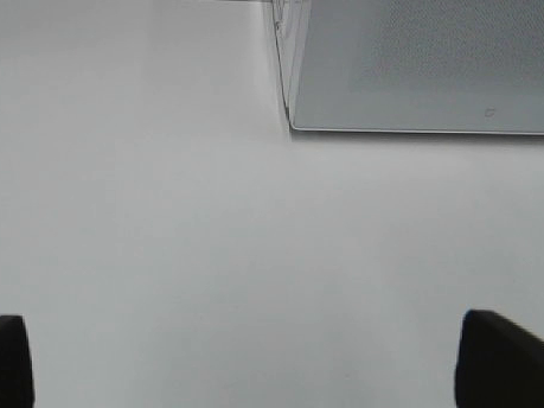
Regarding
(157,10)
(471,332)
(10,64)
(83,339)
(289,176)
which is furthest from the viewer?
(157,10)

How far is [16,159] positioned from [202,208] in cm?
16.9

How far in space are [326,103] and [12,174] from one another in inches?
10.63

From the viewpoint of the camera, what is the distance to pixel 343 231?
1.546ft

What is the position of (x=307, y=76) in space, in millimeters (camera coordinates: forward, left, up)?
(481, -29, 104)

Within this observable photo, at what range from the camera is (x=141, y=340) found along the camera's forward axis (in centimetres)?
39.2

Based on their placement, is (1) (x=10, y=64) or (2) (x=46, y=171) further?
(1) (x=10, y=64)

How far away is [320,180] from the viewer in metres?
0.507

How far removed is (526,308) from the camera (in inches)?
17.15

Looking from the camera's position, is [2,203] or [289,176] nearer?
[2,203]

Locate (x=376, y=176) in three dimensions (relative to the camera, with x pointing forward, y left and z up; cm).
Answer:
(51.6, -9.1, 2.4)

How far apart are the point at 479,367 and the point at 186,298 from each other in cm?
32.2

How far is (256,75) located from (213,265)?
244mm

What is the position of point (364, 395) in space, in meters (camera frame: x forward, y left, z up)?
(0.381, -0.059, -0.123)

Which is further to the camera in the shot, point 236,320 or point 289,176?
point 289,176

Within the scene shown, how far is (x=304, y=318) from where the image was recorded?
0.415m

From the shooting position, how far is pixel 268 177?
1.660 ft

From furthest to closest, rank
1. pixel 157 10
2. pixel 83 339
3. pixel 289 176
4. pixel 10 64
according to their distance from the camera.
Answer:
pixel 157 10
pixel 10 64
pixel 289 176
pixel 83 339

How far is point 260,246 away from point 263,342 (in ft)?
0.273

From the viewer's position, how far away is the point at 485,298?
438 millimetres

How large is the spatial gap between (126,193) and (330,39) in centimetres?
20.5

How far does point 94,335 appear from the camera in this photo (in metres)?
0.391

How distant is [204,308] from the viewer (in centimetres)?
41.3
